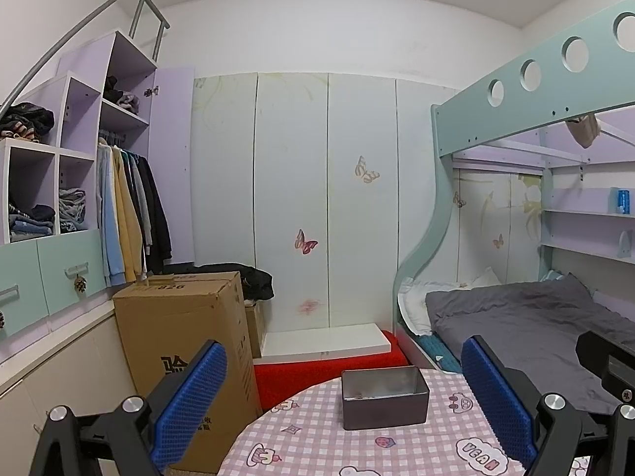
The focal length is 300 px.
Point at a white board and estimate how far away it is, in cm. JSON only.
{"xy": [362, 104], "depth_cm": 155.6}
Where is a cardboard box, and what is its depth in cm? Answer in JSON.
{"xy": [253, 308], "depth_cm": 131.6}
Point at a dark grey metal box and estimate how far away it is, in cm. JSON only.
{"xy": [392, 397], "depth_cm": 43.8}
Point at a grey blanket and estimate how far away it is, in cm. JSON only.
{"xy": [532, 324], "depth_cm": 120.5}
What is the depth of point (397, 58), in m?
1.555
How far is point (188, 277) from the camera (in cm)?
108.1
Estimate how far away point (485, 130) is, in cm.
113.5
